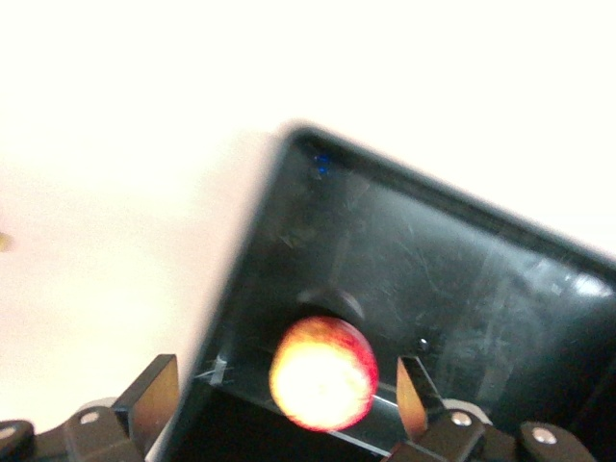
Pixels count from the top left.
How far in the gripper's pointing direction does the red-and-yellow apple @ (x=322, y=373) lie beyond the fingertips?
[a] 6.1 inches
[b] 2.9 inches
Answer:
[b] 2.9 inches
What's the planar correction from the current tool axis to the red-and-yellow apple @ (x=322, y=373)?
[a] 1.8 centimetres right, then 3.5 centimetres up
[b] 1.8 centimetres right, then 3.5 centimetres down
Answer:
[b] 1.8 centimetres right, then 3.5 centimetres down
